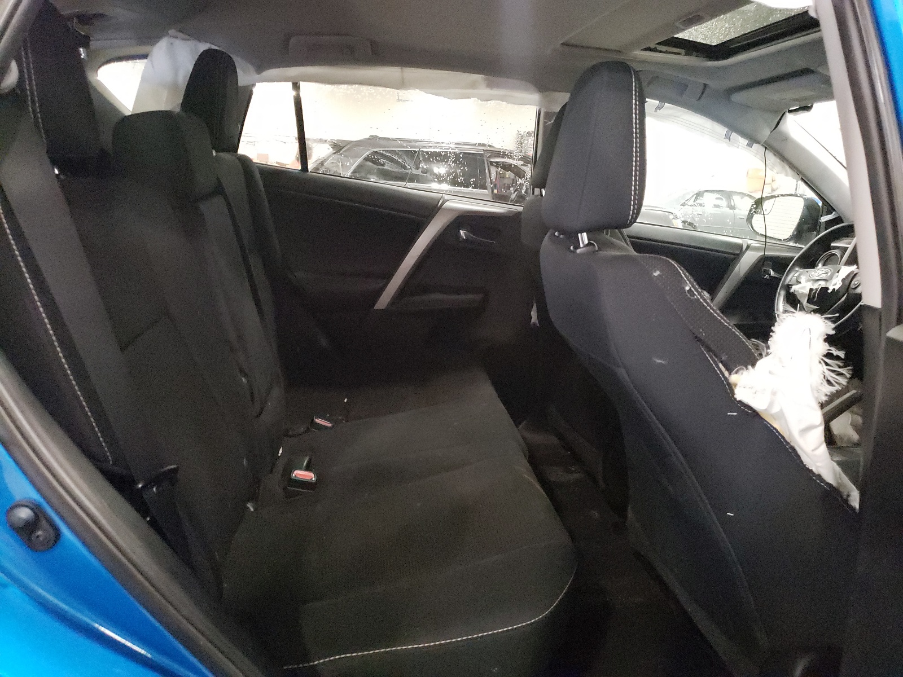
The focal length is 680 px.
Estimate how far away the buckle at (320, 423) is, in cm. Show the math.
Endpoints: (310, 421), (334, 426)
Real size ≈ 5.7 cm
Size in the image = √((334 - 310)² + (426 - 421)²) = 25 px
Distance = focal length · real size / size in the image = 680 · 5.7 / 25 = 155.0 cm
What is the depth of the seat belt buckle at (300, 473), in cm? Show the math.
Endpoints: (299, 455), (299, 491)
Real size ≈ 7.1 cm
Size in the image = 491 - 455 = 36 px
Distance = focal length · real size / size in the image = 680 · 7.1 / 36 = 134.1 cm
